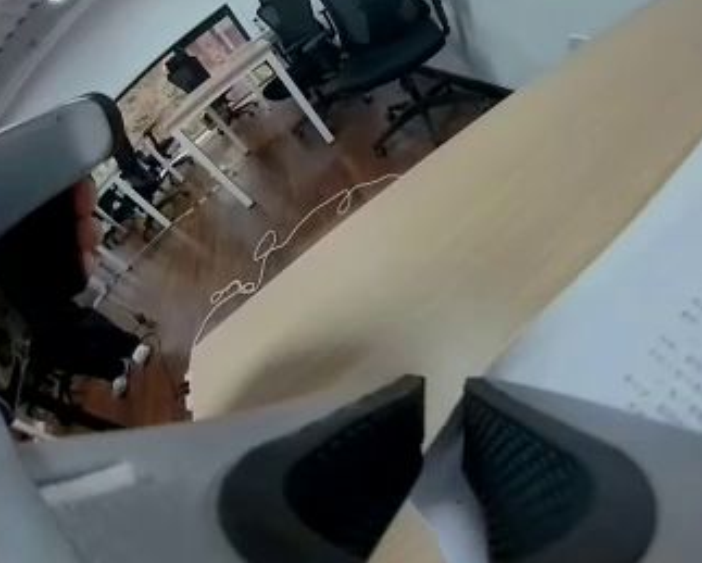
Prompt: quick check: the point at <616, 148> or the point at <194, 261> closer to cam?
Response: point at <616, 148>

Prompt: please estimate depth for the point at <246, 177>
(in m) Digits only.
Response: 2.53

Prompt: Range to the point at <322, 107> (m)? Digits only.
Response: 2.29

Prompt: At what distance from the camera does the point at <242, 29> appear (m)? Digits only.
Response: 3.57

Prompt: Estimate depth: the point at <514, 64>. (in m) Digits only.
Response: 1.05

